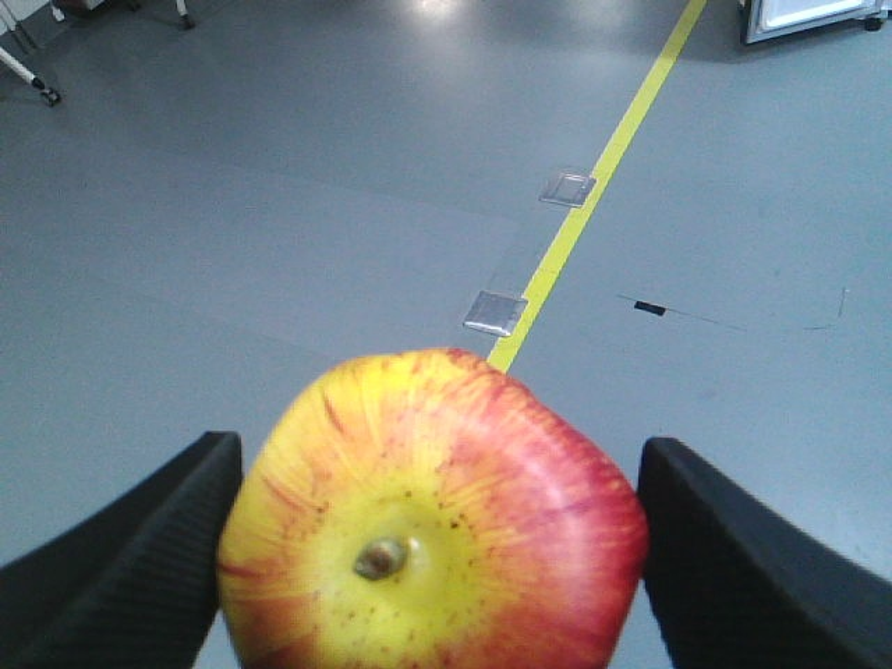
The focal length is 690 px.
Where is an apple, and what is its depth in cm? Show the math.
Location: (425, 521)
Opposite edges: (233, 508), (640, 508)
Size in pixels = 640 - 233 = 407 px
Physical size ~ 6.7 cm
Distance = focal length * physical size / size in pixels = 690 * 6.7 / 407 = 11.4 cm
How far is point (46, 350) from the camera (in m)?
1.796
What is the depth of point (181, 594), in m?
0.101
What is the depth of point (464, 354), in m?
0.127
